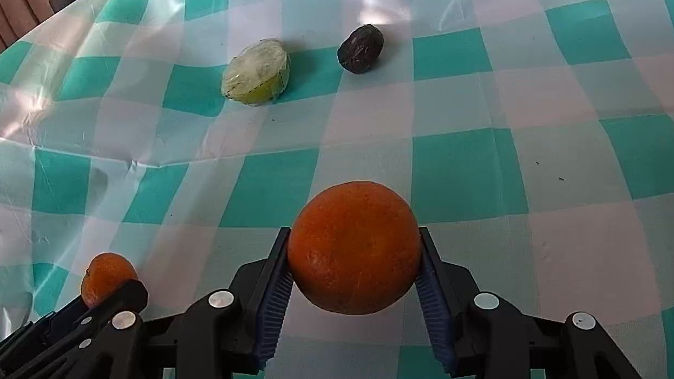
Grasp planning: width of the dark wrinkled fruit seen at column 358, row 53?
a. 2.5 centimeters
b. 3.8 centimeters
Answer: b. 3.8 centimeters
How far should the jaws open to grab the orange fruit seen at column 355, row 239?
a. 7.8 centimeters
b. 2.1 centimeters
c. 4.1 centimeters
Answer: c. 4.1 centimeters
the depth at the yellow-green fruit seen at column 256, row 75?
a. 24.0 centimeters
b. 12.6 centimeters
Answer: a. 24.0 centimeters
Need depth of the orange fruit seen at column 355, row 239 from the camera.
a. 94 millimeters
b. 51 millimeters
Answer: a. 94 millimeters
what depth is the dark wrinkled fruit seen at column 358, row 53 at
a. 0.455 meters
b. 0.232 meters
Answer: b. 0.232 meters
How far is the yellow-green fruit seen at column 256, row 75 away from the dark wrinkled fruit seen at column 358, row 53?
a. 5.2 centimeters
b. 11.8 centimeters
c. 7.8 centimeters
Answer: c. 7.8 centimeters
